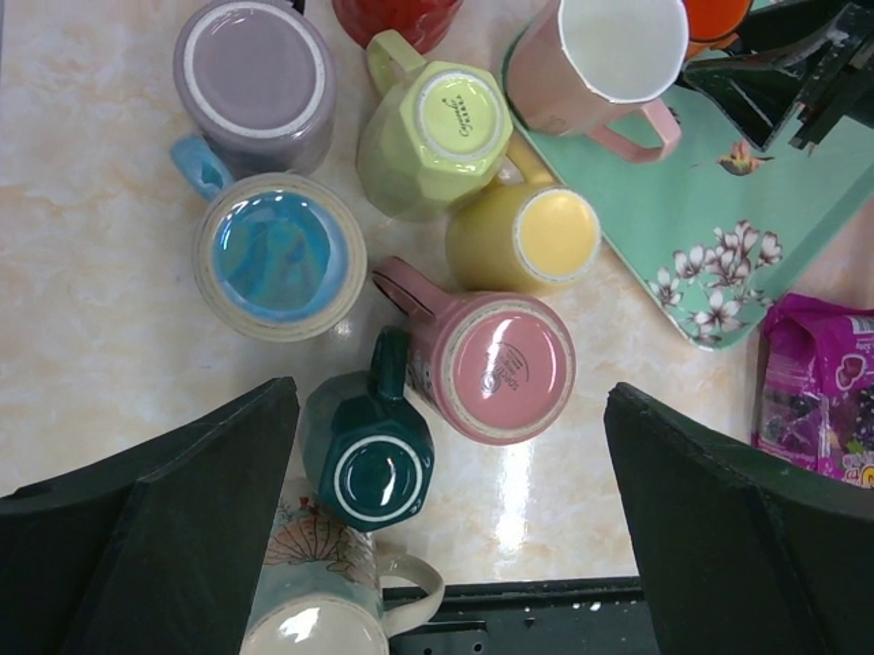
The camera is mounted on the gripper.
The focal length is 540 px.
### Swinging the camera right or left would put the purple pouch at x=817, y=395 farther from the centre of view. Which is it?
Left

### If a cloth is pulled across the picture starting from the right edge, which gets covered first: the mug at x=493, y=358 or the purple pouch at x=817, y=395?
The purple pouch

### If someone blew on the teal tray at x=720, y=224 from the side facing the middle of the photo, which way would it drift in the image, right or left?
Right

